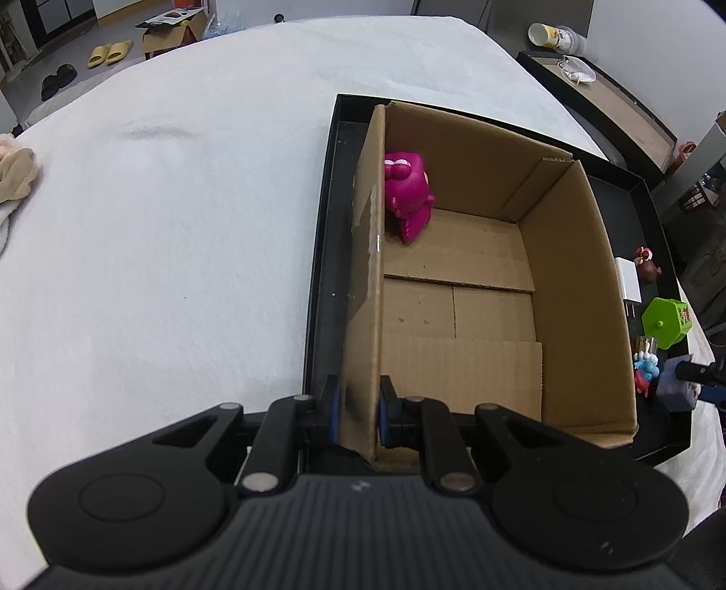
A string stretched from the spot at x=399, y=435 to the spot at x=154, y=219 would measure 257 millimetres.
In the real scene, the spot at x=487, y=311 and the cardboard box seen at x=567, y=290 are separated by 61 millimetres, point to point.
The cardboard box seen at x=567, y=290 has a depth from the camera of 196 millimetres.
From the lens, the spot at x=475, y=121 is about 178 millimetres away.
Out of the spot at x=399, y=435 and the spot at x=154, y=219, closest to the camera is the spot at x=399, y=435.
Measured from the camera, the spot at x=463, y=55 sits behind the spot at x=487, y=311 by 160 millimetres.
